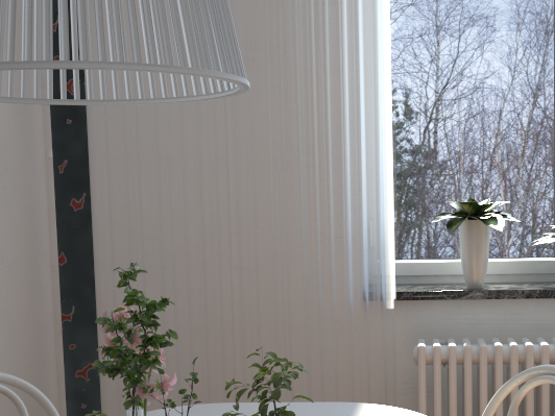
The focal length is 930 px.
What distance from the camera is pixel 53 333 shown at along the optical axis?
332 cm

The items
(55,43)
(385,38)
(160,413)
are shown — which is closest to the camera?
(160,413)

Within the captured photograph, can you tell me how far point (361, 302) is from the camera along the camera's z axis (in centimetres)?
311

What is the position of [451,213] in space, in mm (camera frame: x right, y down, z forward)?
(598, 17, 3157)

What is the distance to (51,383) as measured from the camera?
3277mm

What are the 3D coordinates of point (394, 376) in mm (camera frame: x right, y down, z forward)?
(395, 570, 3071)

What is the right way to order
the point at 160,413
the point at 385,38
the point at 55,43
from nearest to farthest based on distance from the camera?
1. the point at 160,413
2. the point at 385,38
3. the point at 55,43

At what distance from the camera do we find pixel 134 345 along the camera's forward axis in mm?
1355

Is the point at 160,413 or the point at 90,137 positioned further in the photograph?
the point at 90,137

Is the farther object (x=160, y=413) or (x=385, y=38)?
(x=385, y=38)

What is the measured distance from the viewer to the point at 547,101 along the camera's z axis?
331cm

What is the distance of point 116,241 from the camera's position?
3198mm

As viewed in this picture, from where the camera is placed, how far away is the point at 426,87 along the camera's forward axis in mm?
3370

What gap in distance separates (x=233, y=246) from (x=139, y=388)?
1.81 meters

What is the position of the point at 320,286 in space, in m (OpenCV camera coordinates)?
(0.15, 0.26, 3.10)

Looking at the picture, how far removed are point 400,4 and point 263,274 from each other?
3.62 ft

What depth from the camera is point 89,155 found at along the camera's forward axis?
323 centimetres

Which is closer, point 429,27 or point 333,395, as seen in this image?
point 333,395

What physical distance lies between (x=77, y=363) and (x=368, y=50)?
1494 mm

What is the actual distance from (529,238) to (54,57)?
179 centimetres

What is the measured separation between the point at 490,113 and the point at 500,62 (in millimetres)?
184

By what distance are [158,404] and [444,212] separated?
119cm

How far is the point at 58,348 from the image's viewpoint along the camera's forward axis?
332 cm
